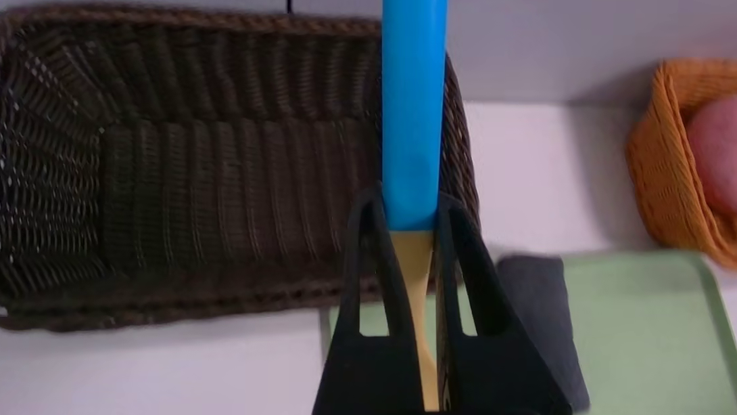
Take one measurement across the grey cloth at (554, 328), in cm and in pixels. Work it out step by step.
Physical span: about 12.4 cm
Edge pixels: (524, 255), (588, 407)
Span in the image = sqrt((588 - 524)^2 + (407 - 255)^2) = 165 px
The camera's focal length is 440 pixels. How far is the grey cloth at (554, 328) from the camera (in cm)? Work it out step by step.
Depth = focal length * physical span / span in the image = 440 * 12.4 / 165 = 33.1 cm
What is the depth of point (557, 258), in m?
0.367
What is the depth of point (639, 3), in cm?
32.5
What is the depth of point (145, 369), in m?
0.314
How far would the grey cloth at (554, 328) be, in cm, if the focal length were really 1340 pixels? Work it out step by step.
Depth = focal length * physical span / span in the image = 1340 * 12.4 / 165 = 100.7 cm
